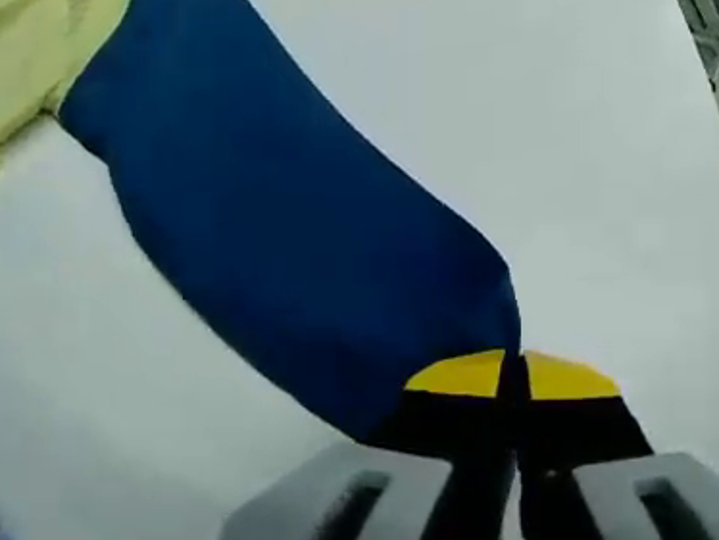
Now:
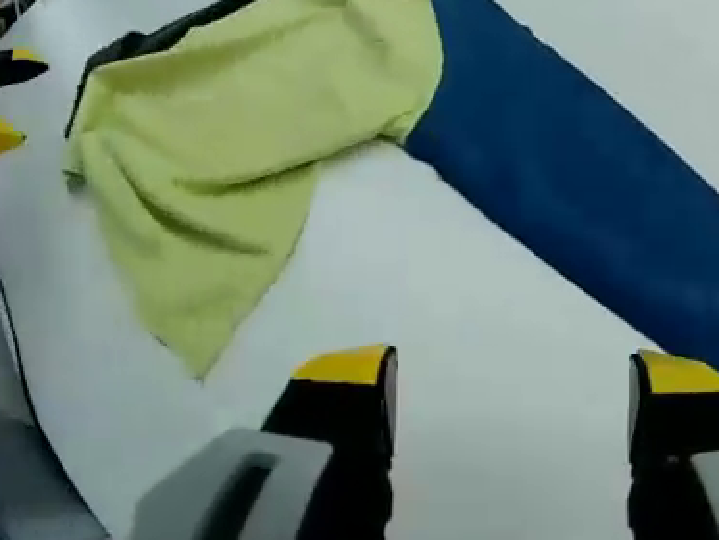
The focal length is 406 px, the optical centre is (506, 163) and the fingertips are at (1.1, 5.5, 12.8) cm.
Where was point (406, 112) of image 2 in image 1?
[61, 80]
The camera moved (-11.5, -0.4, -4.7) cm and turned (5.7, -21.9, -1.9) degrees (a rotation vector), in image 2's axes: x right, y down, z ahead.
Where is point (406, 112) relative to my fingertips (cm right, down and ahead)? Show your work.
Match in image 1: (61, 80)
Lens distortion: too large to triangulate
Estimated depth ≈ 24.9 cm
Right of the camera ≈ -6.3 cm
Down from the camera ≈ -3.2 cm
From the fingertips = (right, down, depth) − fingertips = (-6.3, -3.2, 24.9) − (1.1, 5.5, 12.8) = (-7.4, -8.7, 12.1) cm
Between the fingers? no
